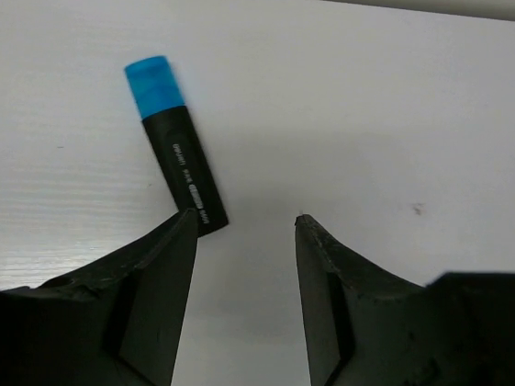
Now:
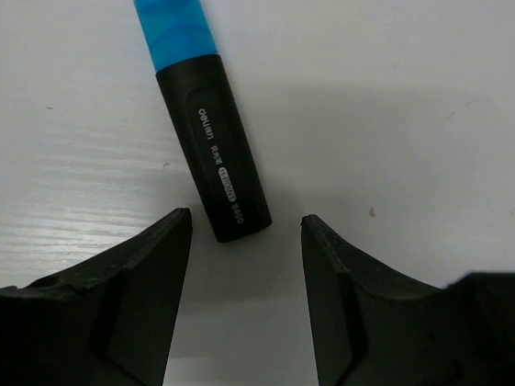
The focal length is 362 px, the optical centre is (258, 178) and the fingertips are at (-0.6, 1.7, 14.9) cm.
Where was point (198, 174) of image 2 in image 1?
[175, 189]
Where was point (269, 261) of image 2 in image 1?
[229, 251]
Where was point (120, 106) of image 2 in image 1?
[115, 144]
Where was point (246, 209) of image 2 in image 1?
[211, 213]
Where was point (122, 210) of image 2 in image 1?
[115, 222]
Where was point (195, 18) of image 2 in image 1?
[168, 81]
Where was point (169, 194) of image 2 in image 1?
[152, 206]
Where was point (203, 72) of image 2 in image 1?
[175, 118]
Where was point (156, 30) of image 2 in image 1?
[141, 90]
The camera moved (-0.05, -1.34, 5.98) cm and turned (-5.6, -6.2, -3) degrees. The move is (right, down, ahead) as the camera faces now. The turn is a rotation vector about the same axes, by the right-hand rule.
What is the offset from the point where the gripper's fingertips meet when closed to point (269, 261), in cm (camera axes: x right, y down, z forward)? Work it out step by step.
Match in image 1: (229, 251)
Lens distortion: small
Without the rotation = (229, 251) rotated by (5.6, 6.2, 3) degrees = (266, 214)
Disparity in y = 214 - 261 = -47 px
Pixels from centre = 214 - 178 = 36 px
Depth = (focal length × move down - pixels from centre × move ahead) / disparity = (362 × (-1.34) - 36 × 5.98) / (-47) = (-485.08 - 215.28) / (-47) = -700.36 / (-47) = 14.9 cm
Right of the camera = (x - centre x) × depth / focal length = (269 - 258) × 14.9 / 362 = 0.5 cm
Down from the camera = (y - centre y) × depth / focal length = (261 - 178) × 14.9 / 362 = 3.4 cm
Offset = (right, down, depth) - fingertips = (0.5, 3.4, 14.9) - (-0.6, 1.7, 14.9) = (1.1, 1.7, 0.0) cm
If I closed now, would that point be between the fingertips? maybe
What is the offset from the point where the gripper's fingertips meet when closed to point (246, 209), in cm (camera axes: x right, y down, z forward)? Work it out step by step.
Match in image 1: (211, 213)
Lens distortion: small
Without the rotation = (211, 213) rotated by (5.6, 6.2, 3) degrees = (250, 176)
Disparity in y = 176 - 209 = -33 px
Pixels from centre = 176 - 178 = -2 px
Depth = (focal length × move down - pixels from centre × move ahead) / disparity = (362 × (-1.34) - (-2) × 5.98) / (-33) = (-485.08 - (-11.96)) / (-33) = -473.12 / (-33) = 14.3 cm
Right of the camera = (x - centre x) × depth / focal length = (246 - 258) × 14.3 / 362 = -0.5 cm
Down from the camera = (y - centre y) × depth / focal length = (209 - 178) × 14.3 / 362 = 1.2 cm
Offset = (right, down, depth) - fingertips = (-0.5, 1.2, 14.3) - (-0.6, 1.7, 14.9) = (0.1, -0.5, -0.6) cm
If I closed now, would that point be between the fingertips? yes
